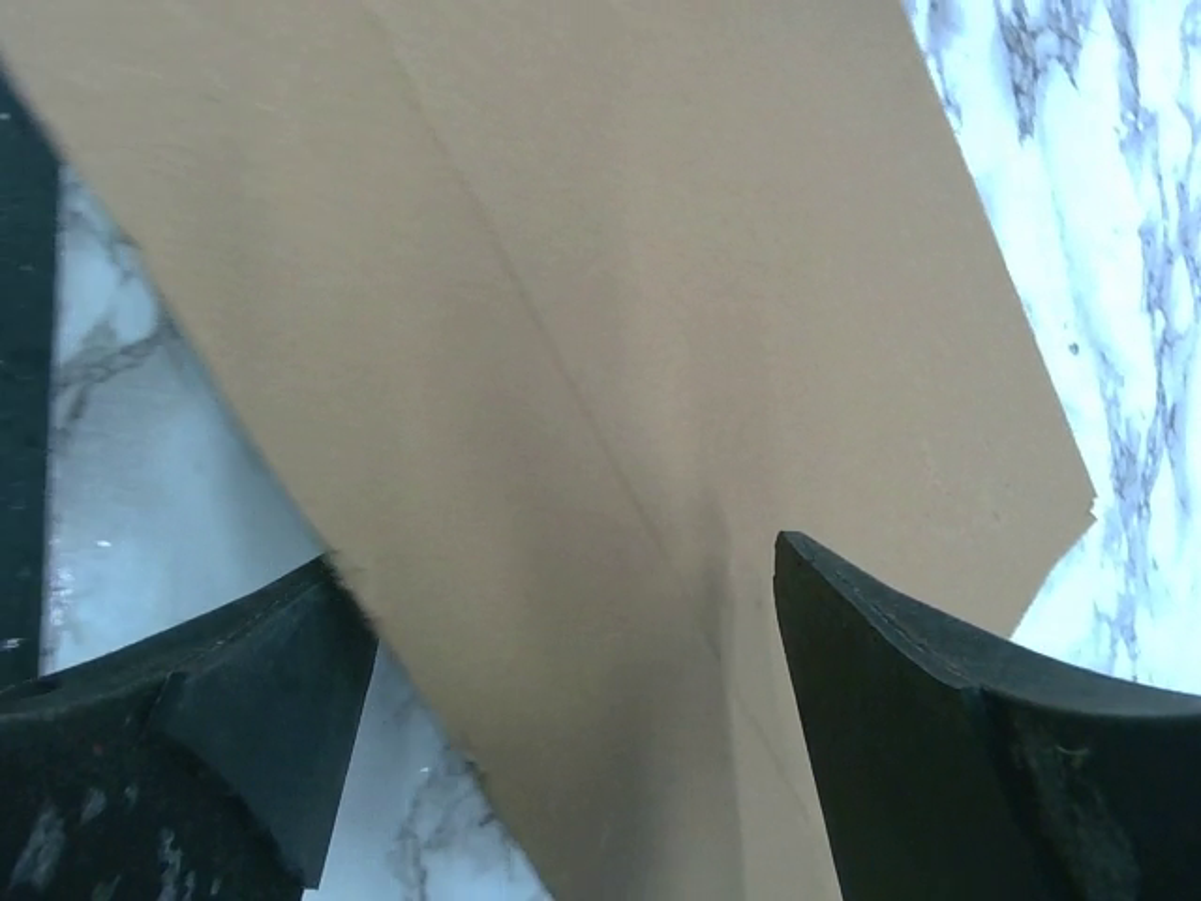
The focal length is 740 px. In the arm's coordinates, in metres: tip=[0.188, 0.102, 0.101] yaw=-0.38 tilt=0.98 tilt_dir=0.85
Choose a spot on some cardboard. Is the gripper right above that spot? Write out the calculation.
Cardboard: pixel (577, 299)
Going straight down, the gripper lands at: (565, 549)
Gap right in the picture ≈ 0.005 m
Gap up in the picture ≈ 0.054 m
Picture right, in the arm's axes = (cos(yaw), sin(yaw)) = (cos(-0.38), sin(-0.38)) = (0.929, -0.371)
Picture up, in the arm's axes = (-sin(yaw), cos(yaw)) = (0.371, 0.929)
Move = gap right · picture right + gap up · picture up = 0.005 · (0.929, -0.371) + 0.054 · (0.371, 0.929) = (0.025, 0.048) m
Target = tip + move = (0.188, 0.102) + (0.025, 0.048) = (0.213, 0.150) m
Distance to move = √(0.025² + 0.048²) = 0.054 m
Lined up (within 0.02 m)? 0.054 ≥ 0.02, so no
